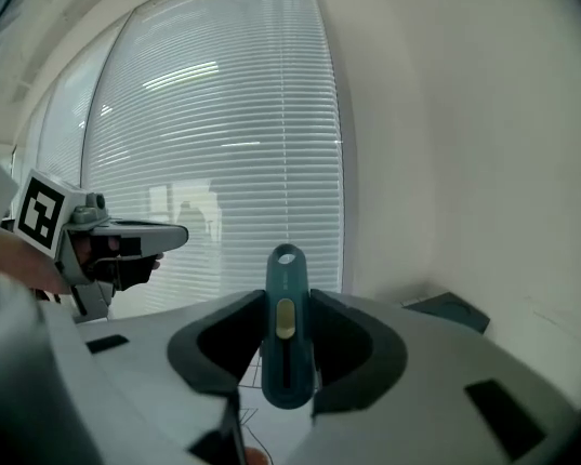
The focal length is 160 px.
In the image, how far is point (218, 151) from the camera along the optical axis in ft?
1.316

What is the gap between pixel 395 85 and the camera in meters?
0.321

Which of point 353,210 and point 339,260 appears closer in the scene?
point 353,210

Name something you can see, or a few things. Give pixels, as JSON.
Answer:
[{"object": "utility knife", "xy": [286, 294]}]

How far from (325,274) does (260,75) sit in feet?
2.057

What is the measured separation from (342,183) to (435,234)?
32.2 centimetres

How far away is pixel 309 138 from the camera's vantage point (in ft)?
1.296

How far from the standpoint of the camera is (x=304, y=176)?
417 mm

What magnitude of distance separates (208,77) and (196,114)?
5.38 inches

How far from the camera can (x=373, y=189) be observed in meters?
0.384

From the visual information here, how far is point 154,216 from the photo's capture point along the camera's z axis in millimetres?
436

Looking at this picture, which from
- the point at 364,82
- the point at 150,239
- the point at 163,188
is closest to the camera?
the point at 150,239

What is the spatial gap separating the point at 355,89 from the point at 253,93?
0.951 ft

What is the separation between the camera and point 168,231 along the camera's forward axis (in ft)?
0.504

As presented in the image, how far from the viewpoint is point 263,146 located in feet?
1.314

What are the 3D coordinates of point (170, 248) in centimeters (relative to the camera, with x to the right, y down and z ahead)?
(-13.2, 2.0, 15.8)

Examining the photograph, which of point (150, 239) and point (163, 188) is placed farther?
point (163, 188)

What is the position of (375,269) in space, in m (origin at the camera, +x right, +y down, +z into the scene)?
(0.236, 0.107, 0.425)
